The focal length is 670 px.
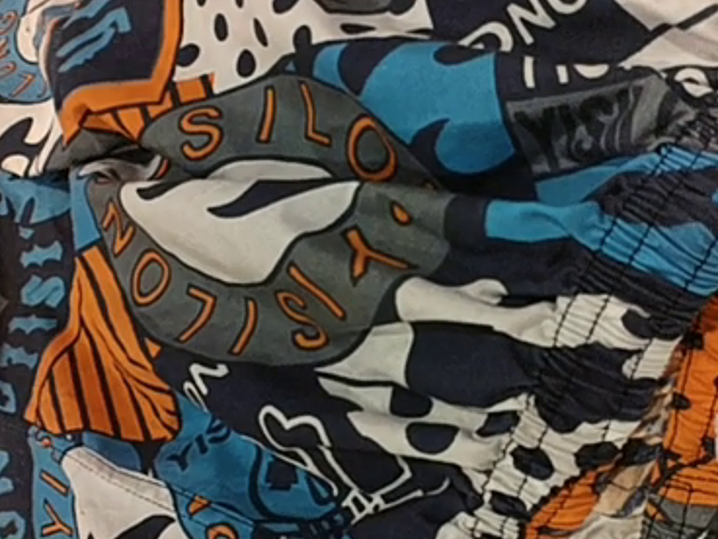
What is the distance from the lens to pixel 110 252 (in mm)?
239

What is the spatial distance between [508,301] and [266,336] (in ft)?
0.25

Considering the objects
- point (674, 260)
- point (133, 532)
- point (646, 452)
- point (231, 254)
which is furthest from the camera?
point (133, 532)

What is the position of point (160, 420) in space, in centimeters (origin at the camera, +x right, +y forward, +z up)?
(-7.4, 23.6, -5.5)

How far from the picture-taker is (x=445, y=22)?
18.1 cm

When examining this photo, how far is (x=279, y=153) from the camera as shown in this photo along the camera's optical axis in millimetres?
206

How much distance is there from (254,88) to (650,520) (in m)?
0.17

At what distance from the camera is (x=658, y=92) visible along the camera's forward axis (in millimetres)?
132

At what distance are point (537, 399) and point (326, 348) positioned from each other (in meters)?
0.06

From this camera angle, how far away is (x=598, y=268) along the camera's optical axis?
13.0 centimetres

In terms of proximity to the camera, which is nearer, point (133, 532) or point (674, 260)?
point (674, 260)

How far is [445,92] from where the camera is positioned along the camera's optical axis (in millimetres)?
156

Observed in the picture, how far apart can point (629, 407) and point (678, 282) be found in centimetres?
3.0

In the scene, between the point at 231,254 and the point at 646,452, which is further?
the point at 231,254

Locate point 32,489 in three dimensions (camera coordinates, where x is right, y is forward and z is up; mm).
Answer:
(-148, 262, -94)

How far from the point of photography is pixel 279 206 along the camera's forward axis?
0.17m

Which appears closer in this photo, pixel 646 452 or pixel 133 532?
pixel 646 452

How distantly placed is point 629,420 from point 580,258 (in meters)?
0.04

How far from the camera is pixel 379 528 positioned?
160 millimetres

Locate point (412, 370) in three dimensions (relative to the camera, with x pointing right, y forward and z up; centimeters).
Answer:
(1.2, 15.4, -2.3)

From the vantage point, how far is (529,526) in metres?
0.15

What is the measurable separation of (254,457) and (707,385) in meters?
0.14

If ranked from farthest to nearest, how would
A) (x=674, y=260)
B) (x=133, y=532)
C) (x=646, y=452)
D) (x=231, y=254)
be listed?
(x=133, y=532) → (x=231, y=254) → (x=646, y=452) → (x=674, y=260)
